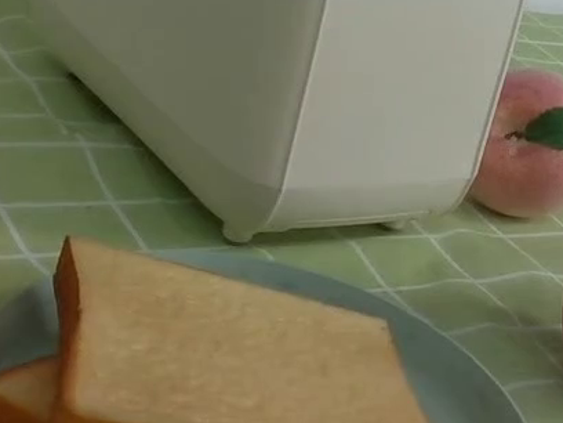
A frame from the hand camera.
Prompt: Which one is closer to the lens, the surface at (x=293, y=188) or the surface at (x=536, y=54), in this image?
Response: the surface at (x=293, y=188)

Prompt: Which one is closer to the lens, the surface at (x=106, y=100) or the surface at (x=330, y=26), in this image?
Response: the surface at (x=330, y=26)

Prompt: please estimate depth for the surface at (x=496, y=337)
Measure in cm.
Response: 51.7 cm

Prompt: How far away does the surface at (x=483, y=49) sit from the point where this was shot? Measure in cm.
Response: 51.6 cm

